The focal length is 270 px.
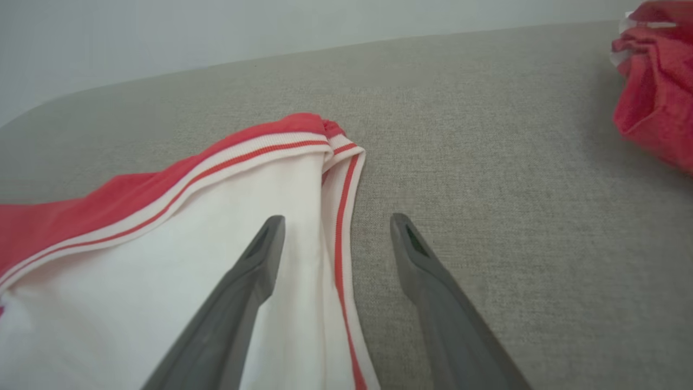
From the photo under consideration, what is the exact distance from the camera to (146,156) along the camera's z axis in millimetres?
186

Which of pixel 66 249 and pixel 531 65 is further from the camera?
pixel 531 65

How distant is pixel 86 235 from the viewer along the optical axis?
0.138 m

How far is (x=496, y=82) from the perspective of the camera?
0.603 feet

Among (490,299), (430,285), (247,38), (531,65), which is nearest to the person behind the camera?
(430,285)

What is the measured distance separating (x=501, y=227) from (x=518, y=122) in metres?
0.076

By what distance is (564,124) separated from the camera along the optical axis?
147mm

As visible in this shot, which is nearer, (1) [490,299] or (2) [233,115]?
(1) [490,299]

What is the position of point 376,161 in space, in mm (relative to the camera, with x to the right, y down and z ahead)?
(18, -19, 152)

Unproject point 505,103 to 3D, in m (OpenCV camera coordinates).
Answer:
(0.102, -0.058, 0.167)

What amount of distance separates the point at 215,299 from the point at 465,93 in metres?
0.188

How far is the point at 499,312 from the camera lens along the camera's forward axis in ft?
0.322

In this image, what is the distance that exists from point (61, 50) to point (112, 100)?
544 mm

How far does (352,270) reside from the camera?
11.7 centimetres

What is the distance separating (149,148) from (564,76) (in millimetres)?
300

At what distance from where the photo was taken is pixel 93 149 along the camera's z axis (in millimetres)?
201

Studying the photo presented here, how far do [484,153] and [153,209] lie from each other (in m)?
0.180

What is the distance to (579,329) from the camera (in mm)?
91

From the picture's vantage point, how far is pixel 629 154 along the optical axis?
12.8 cm

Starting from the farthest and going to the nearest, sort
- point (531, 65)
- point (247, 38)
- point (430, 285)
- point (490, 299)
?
1. point (247, 38)
2. point (531, 65)
3. point (490, 299)
4. point (430, 285)

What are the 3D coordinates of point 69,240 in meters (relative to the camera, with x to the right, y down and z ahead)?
(-0.148, 0.024, 0.137)

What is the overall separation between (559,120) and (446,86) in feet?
0.240

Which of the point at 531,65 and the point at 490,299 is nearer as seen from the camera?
the point at 490,299
